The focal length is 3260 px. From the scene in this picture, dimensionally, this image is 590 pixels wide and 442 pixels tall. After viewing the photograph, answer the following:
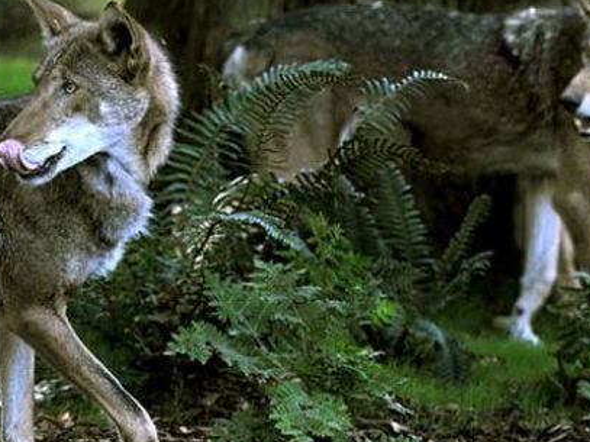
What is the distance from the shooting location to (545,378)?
58.8ft

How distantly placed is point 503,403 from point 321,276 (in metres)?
3.39

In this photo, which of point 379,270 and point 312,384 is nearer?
point 312,384

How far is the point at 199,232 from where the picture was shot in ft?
52.1

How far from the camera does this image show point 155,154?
1441cm

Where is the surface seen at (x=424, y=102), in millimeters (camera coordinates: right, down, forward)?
(831, -766, 21003)

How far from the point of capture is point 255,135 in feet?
53.0

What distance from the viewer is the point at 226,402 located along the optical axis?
1598 centimetres

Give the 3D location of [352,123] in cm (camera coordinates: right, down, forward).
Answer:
(34, -57, 1901)

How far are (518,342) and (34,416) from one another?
623 centimetres

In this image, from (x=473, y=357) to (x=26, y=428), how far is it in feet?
17.6

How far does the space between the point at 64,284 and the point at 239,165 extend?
4574 mm

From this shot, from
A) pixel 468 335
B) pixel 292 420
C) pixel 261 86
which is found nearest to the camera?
pixel 292 420

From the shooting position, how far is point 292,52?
66.2ft

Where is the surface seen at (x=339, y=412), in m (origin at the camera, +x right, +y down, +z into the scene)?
(0.18, 0.77, 13.04)

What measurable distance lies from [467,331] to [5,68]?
418 inches

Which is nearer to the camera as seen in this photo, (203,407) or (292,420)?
(292,420)

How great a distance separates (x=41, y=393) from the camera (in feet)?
53.7

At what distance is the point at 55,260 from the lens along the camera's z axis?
13679 mm

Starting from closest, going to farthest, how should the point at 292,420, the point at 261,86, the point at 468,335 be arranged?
1. the point at 292,420
2. the point at 261,86
3. the point at 468,335

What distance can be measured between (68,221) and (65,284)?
280 mm

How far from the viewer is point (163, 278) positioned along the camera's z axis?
16194 millimetres

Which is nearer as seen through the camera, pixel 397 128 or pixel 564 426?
pixel 564 426
